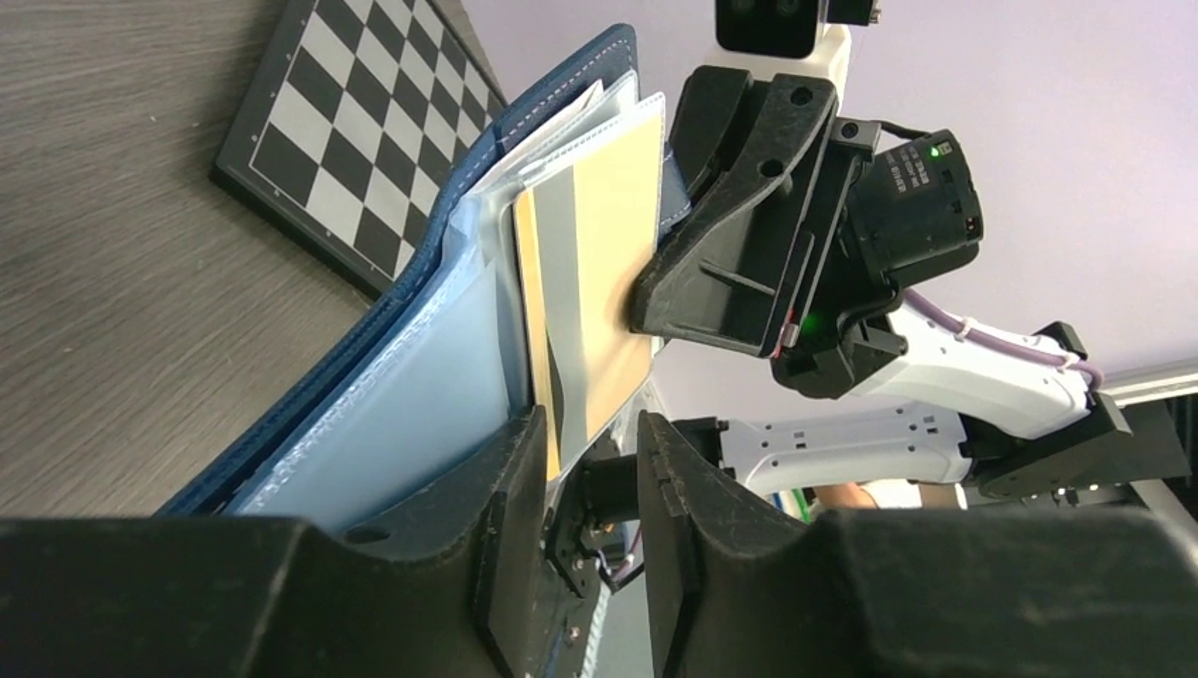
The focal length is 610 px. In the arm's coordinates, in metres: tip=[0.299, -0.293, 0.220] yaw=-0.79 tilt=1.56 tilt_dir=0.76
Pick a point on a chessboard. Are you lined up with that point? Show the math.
Chessboard: pixel (372, 102)
Going straight down, the gripper lands at: (94, 553)
Gap right in the picture: about 0.013 m
Gap up in the picture: about 0.310 m
Picture right, in the arm's axes = (cos(yaw), sin(yaw)) = (cos(-0.79), sin(-0.79)) = (0.704, -0.710)
Picture up, in the arm's axes = (-sin(yaw), cos(yaw)) = (0.710, 0.704)
Move = gap right * picture right + gap up * picture up = 0.013 * (0.704, -0.710) + 0.310 * (0.710, 0.704) = (0.229, 0.209) m
New position = tip + move = (0.299, -0.293) + (0.229, 0.209) = (0.528, -0.084) m
Distance to move = sqrt(0.229^2 + 0.209^2) = 0.310 m
Lined up (within 0.02 m)? 0.310 >= 0.02, so no
